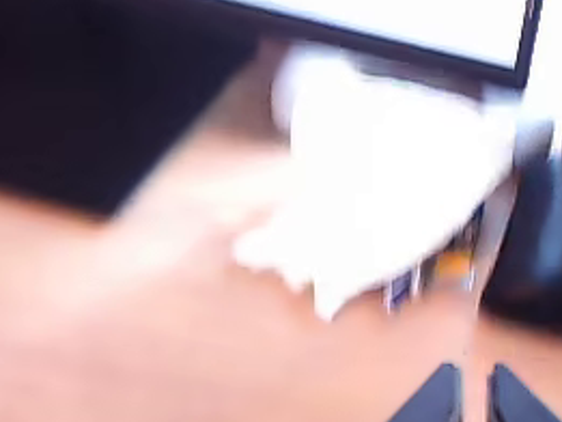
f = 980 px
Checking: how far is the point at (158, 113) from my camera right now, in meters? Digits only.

0.567

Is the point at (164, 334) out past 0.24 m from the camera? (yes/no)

yes

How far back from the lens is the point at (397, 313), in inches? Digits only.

18.0

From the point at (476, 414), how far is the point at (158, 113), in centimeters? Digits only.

25.8

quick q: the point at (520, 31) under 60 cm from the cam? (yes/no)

yes

